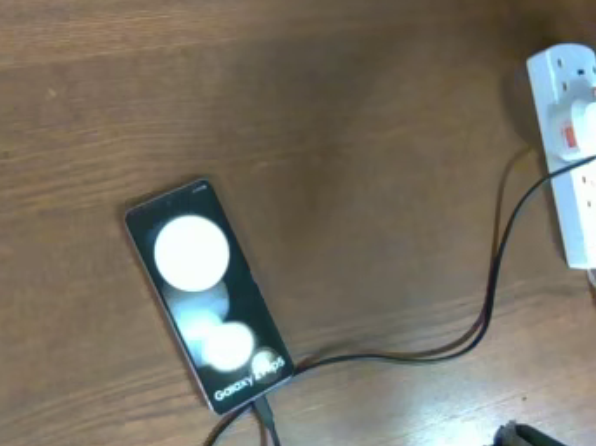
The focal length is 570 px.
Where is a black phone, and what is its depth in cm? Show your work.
Pixel: (179, 231)
Edges: (163, 193), (255, 396)
Apparent span = sqrt((255 - 163)**2 + (396 - 193)**2) = 223 px
Real span ~ 16.5 cm
Depth = focal length * real span / apparent span = 570 * 16.5 / 223 = 42.2 cm
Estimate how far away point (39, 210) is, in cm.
39.6
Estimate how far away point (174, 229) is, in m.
0.413
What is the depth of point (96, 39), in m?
0.415
